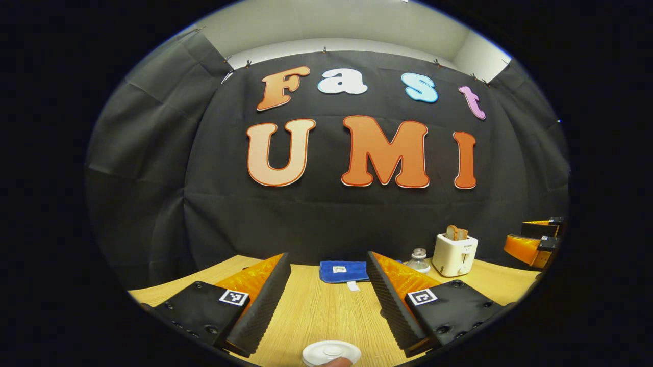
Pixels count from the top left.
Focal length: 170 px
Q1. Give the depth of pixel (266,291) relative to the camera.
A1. 3.0in

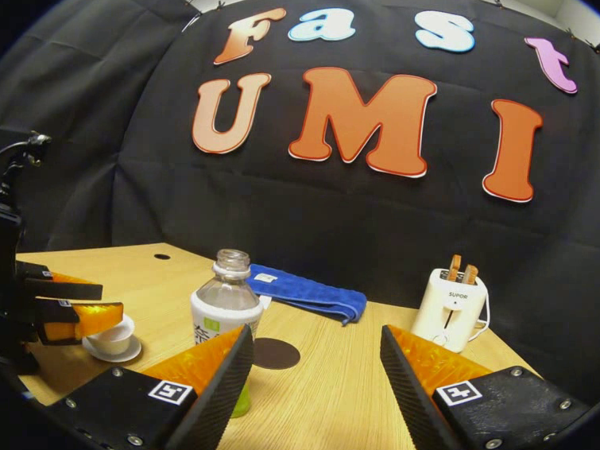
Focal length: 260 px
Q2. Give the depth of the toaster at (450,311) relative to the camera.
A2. 14.6in

